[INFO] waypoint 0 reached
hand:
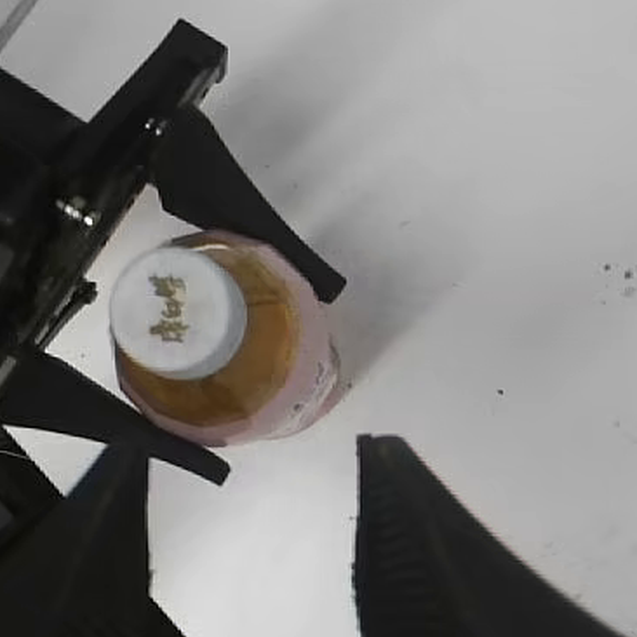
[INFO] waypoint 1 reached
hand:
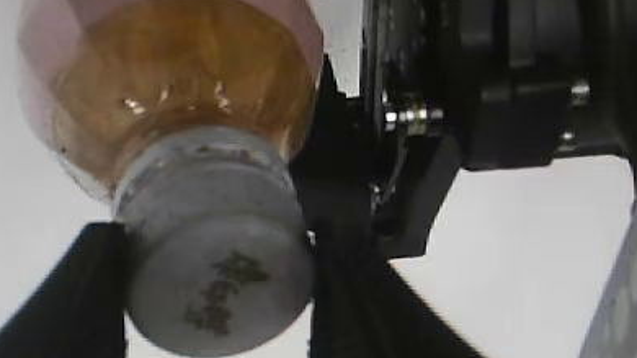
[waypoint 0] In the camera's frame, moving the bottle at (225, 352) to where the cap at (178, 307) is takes 1.0 centimeters left, 1.1 centimeters up and 0.7 centimeters back.
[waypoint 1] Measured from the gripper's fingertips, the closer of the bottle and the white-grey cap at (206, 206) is the white-grey cap.
